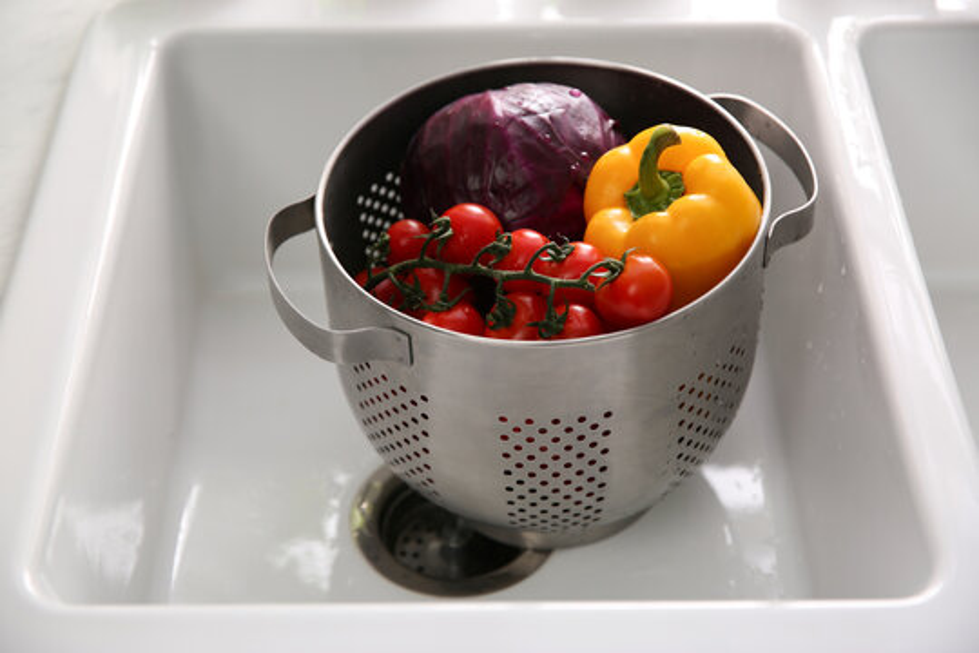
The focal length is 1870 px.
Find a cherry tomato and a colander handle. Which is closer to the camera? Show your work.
Cherry tomato: at (635, 294), depth ~ 90.1 cm
Colander handle: at (791, 158), depth ~ 102.0 cm
Depths: 90.1 < 102.0
Closer to the camera: cherry tomato
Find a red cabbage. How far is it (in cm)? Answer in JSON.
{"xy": [510, 156], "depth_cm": 101.5}
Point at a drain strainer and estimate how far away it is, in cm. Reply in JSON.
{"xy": [432, 543], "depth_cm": 109.0}
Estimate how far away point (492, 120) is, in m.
1.012
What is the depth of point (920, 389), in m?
0.933
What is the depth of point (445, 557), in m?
1.081
